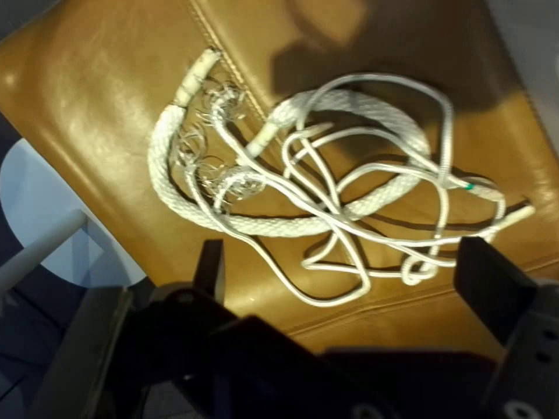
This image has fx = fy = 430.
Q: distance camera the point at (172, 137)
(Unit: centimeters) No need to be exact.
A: 41
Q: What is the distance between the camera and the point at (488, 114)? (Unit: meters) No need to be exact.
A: 0.35
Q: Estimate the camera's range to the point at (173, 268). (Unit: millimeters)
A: 473
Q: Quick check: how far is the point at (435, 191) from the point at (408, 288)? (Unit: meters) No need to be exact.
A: 0.10
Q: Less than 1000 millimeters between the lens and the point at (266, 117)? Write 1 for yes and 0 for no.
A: 1
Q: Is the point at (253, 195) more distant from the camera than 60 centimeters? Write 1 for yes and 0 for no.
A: 0
